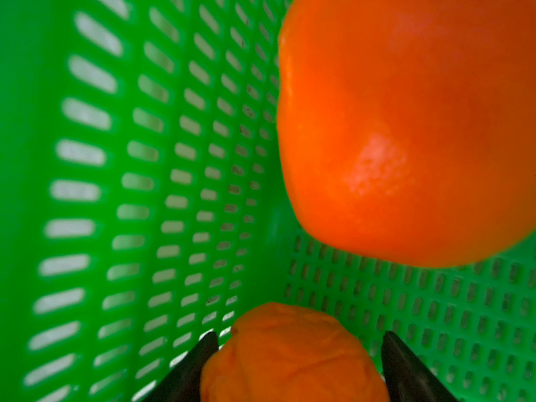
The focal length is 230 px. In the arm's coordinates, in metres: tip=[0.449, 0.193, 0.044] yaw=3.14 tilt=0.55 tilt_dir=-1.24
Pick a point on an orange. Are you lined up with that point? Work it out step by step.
Orange: at (290, 355)
Where the gripper would land: (298, 341)
Error right in the image ≈ 0.001 m
Error up in the image ≈ 0.005 m (as if seen from straight overhead; perspective puts the point's pixel below the landing spot)
Image right, in the arm's axes = (cos(yaw), sin(yaw)) = (cos(3.14), sin(3.14)) = (-1.000, 0.002)
Image up, in the arm's axes = (-sin(yaw), cos(yaw)) = (-0.002, -1.000)
Move = error right × image right + error up × image up = 0.001 × (-1.000, 0.002) + 0.005 × (-0.002, -1.000) = (-0.001, -0.005) m
Goal = tip + move = (0.449, 0.193) + (-0.001, -0.005) = (0.448, 0.188) m
Length of the move = √((-0.001)² + (-0.005)²) = 0.005 m
Lined up (within 0.02 m)? 0.005 < 0.02, so yes
